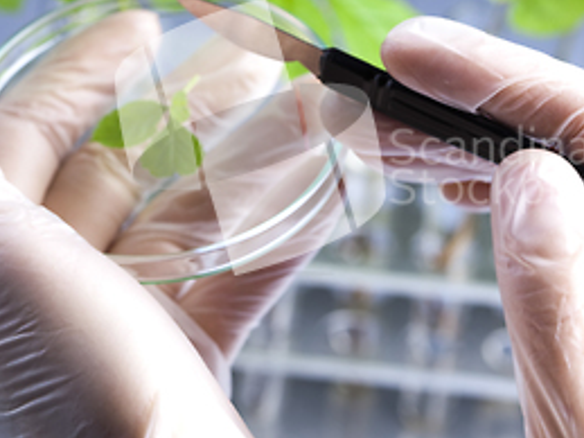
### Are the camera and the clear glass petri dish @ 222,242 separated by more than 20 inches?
No

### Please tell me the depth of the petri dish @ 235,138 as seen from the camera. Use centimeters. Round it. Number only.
37

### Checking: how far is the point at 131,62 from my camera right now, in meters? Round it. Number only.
0.38

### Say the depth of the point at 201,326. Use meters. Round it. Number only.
0.40

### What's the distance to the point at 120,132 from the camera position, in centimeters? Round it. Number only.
37

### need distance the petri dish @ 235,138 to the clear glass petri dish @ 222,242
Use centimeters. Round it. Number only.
4

